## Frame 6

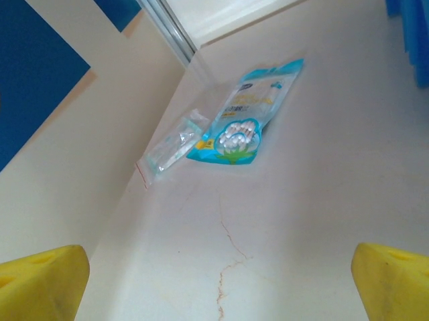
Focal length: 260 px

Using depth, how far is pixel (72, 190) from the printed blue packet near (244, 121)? The Euclidean distance from pixel (72, 190) to the printed blue packet near (244, 121) measures 25.2 cm.
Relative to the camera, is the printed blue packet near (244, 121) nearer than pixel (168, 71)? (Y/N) Y.
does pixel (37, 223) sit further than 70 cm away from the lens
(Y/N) N.
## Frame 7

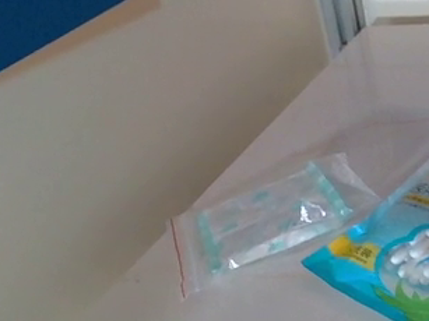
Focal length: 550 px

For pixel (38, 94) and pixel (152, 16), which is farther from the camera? Given pixel (38, 94) and pixel (152, 16), the farther one from the lens is pixel (152, 16).
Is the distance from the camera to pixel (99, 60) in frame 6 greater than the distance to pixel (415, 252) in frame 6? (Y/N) Y.
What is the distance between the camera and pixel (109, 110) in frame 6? Measured from the camera, pixel (109, 110) in frame 6 is 43.1 cm away.
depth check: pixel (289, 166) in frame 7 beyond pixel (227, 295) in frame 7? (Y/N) Y.
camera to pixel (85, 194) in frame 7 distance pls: From where the picture was taken, pixel (85, 194) in frame 7 is about 37.4 cm away.
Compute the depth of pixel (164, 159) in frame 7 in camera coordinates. The camera's distance to pixel (164, 159) in frame 7 comes out to 42.5 cm.
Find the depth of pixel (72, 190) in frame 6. The picture puts pixel (72, 190) in frame 6 at a depth of 36.0 cm.
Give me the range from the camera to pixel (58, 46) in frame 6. The range from the camera to pixel (58, 46) in frame 6 is 37.5 cm.
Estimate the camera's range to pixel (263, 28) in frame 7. Pixel (263, 28) in frame 7 sits 51.1 cm from the camera.
